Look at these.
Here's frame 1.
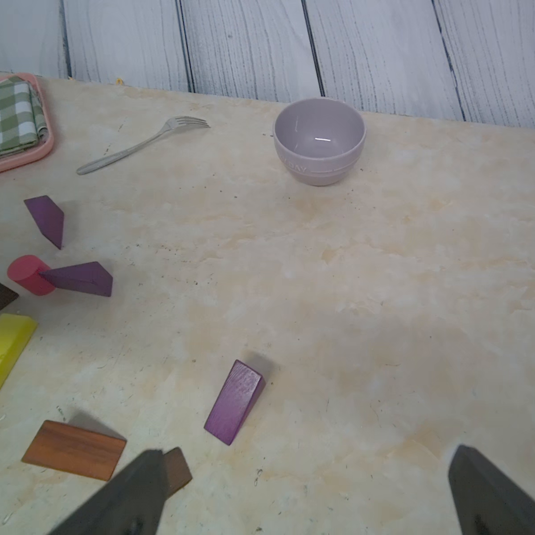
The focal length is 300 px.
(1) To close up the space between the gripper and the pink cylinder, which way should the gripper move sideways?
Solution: left
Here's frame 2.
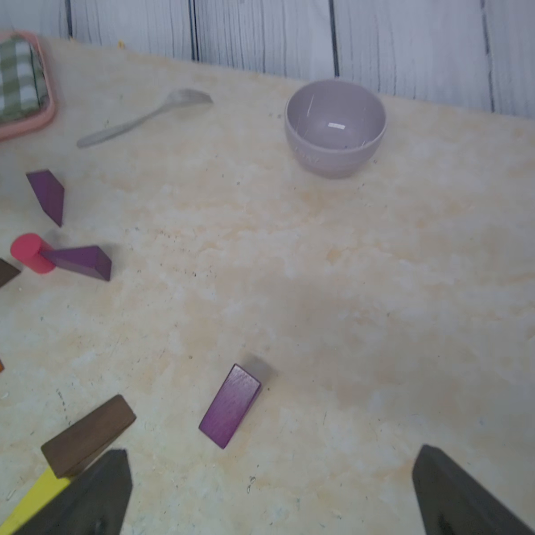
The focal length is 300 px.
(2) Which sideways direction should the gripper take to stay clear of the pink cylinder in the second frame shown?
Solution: right
